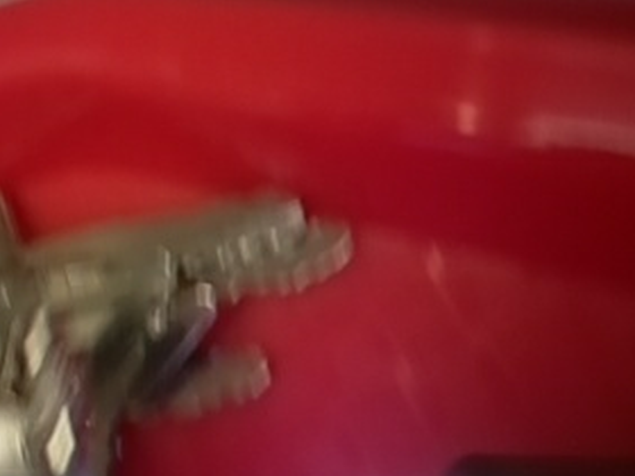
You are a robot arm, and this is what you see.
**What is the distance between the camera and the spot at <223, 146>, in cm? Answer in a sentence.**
In camera coordinates, the spot at <223, 146> has a depth of 7.7 centimeters.

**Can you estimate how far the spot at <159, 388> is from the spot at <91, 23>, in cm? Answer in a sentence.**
The estimated distance from the spot at <159, 388> to the spot at <91, 23> is 4.0 centimeters.

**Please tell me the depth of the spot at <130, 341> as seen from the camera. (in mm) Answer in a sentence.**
From the lens, the spot at <130, 341> is about 80 millimeters away.

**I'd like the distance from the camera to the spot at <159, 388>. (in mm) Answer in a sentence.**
The camera is separated from the spot at <159, 388> by 81 millimeters.

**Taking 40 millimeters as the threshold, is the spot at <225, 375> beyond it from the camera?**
Yes

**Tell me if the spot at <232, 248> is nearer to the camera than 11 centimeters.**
Yes

